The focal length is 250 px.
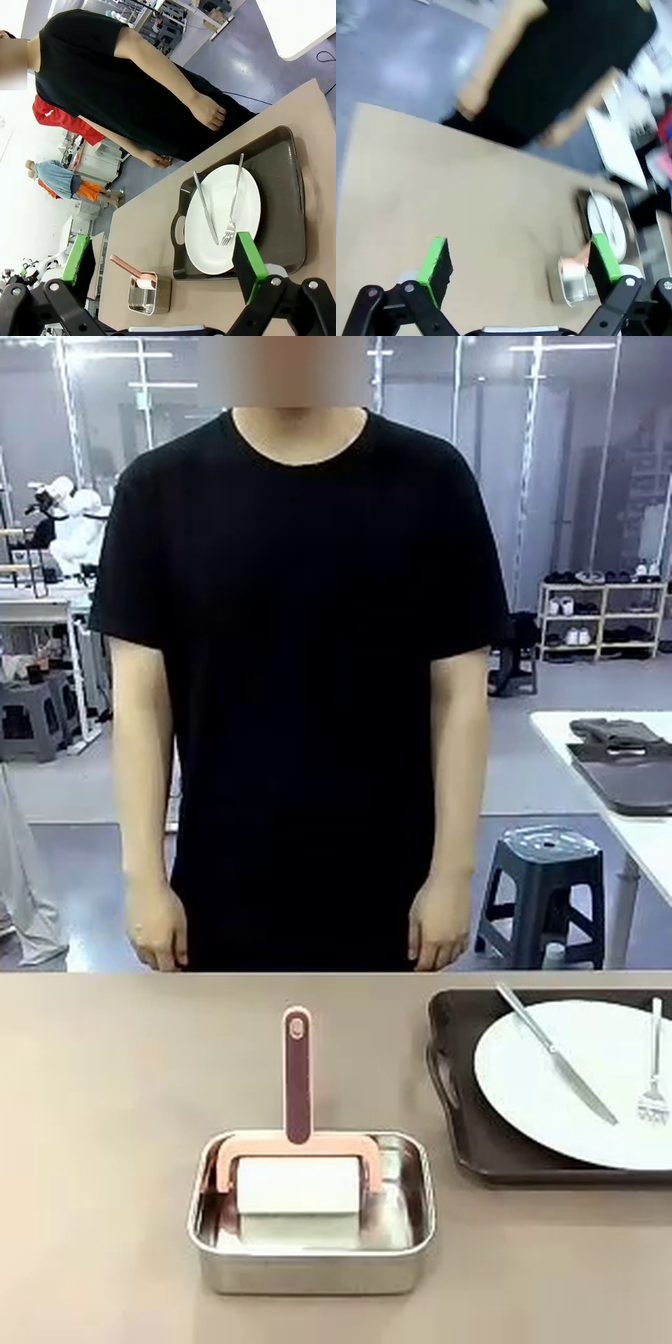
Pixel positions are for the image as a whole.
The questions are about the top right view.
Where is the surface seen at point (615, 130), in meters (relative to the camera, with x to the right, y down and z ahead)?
(0.739, -0.253, 1.574)

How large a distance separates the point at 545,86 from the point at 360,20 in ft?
6.642

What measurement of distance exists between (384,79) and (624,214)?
1.755 meters

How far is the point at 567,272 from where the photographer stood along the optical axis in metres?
0.615

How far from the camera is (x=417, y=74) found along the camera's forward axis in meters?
1.866

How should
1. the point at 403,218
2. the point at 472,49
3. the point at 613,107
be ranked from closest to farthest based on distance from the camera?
the point at 403,218
the point at 613,107
the point at 472,49

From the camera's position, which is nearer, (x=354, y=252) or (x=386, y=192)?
(x=354, y=252)

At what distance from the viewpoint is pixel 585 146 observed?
10.338 ft

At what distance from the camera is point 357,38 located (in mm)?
1627

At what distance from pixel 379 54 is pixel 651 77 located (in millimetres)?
4849

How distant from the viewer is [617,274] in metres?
0.099

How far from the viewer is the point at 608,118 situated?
1.596 metres

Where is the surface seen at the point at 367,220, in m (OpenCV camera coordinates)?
(-0.258, 0.098, 0.426)

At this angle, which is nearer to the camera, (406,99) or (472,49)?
(406,99)

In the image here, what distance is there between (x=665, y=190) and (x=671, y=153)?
1.092 ft

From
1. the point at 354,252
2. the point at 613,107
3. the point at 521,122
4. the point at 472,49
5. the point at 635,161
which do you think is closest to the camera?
the point at 354,252

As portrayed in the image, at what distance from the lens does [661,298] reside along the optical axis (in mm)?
79

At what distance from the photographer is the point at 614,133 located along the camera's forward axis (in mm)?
1534

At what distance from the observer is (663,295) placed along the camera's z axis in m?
0.078

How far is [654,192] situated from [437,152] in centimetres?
197.1

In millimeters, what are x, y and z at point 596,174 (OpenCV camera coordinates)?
(1138, 80, 2979)

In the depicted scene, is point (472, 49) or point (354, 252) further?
point (472, 49)

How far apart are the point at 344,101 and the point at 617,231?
5.542 feet
